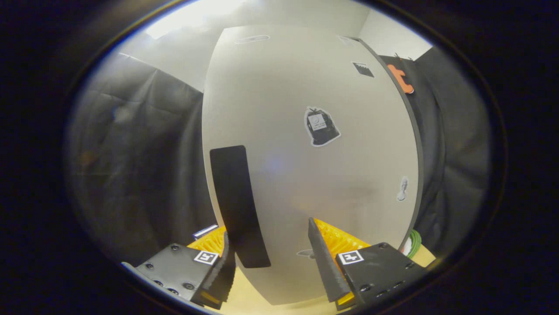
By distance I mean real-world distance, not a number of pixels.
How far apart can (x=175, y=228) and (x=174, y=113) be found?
687 mm

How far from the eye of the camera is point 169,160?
54.6 centimetres

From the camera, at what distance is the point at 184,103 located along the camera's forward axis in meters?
0.639

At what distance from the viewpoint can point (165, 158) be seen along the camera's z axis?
1.717 feet

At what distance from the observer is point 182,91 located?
601 millimetres

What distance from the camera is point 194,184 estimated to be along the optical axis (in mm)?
664

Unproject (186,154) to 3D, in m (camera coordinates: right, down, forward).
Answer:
(-0.530, -0.056, 0.650)

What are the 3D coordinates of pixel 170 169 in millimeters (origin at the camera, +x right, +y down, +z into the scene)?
(-556, 38, 543)

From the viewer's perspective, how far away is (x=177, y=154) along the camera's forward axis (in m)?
0.594

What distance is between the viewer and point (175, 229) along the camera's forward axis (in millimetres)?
478

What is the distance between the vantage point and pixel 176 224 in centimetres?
49.3

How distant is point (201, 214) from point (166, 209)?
218mm

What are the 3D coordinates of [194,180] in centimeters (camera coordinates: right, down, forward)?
(-48.9, 10.6, 67.4)

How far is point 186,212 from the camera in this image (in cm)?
57.0
